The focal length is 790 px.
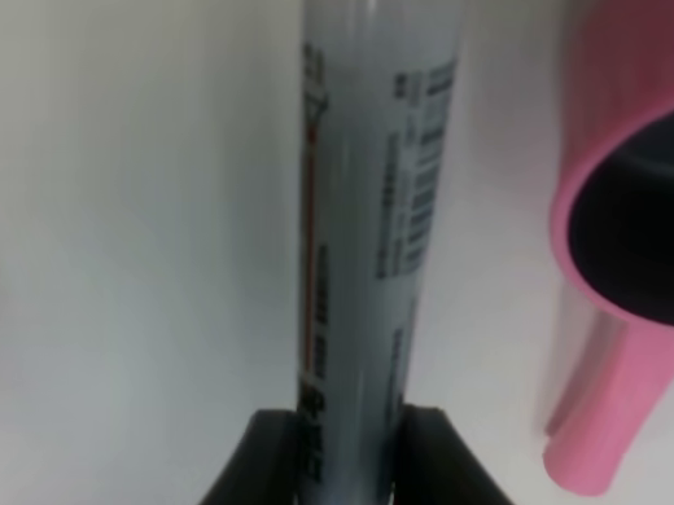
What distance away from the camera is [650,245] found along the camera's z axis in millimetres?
219

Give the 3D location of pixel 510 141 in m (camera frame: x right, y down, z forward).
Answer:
(0.050, -0.032, 0.230)

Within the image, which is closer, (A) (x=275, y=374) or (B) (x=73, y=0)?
(B) (x=73, y=0)

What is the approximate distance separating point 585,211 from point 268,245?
9.2 centimetres

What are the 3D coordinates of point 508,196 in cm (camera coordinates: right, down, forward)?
(5.1, -1.7, 23.6)

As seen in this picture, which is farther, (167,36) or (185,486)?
(185,486)

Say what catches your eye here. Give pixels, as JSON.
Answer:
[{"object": "pen", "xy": [348, 475]}]

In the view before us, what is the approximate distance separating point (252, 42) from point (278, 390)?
0.110 metres

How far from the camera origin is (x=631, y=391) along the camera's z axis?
244mm

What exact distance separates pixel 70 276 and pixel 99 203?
0.026 meters

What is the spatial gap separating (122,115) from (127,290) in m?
0.054

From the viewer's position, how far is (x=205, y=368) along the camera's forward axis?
0.833 ft

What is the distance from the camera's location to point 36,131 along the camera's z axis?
0.228 meters

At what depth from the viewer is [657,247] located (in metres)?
0.219

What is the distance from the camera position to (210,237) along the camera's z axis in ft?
0.784

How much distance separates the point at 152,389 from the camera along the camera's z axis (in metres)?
0.256

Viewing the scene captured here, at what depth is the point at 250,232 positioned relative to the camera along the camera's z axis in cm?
23.9
